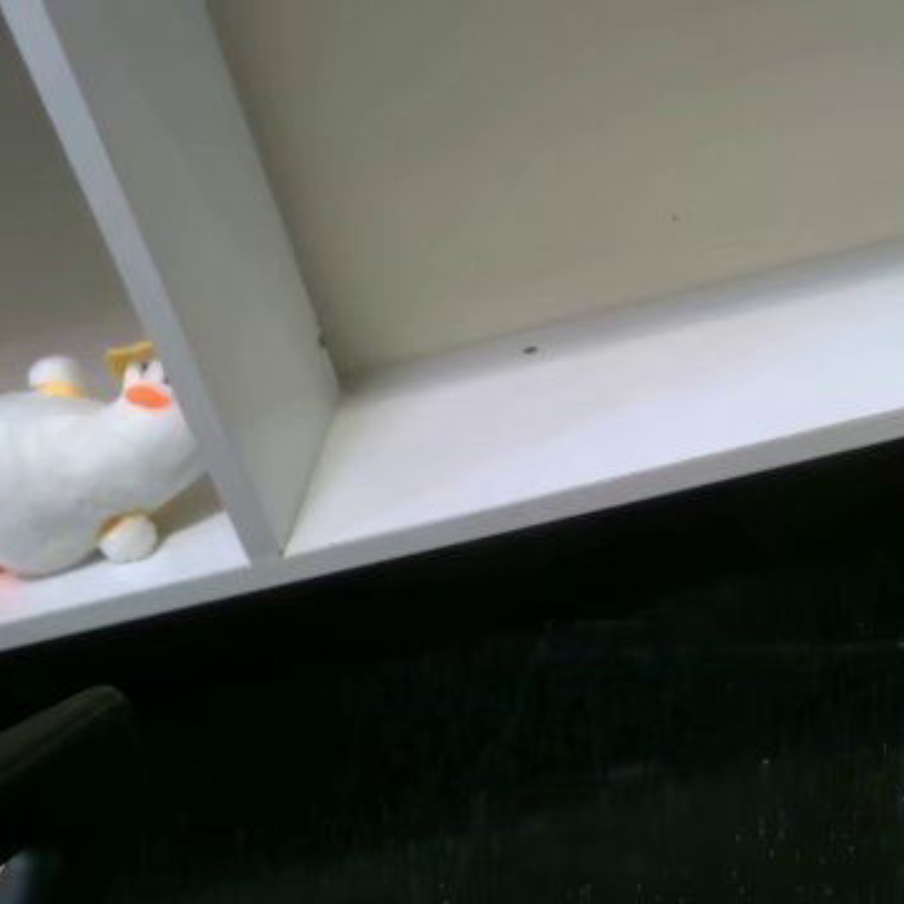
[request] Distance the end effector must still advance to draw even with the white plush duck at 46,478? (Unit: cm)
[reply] Roughly 20.3 centimetres.
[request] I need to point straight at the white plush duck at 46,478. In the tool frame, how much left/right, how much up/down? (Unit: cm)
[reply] Left 19.4 centimetres, then down 8.5 centimetres.
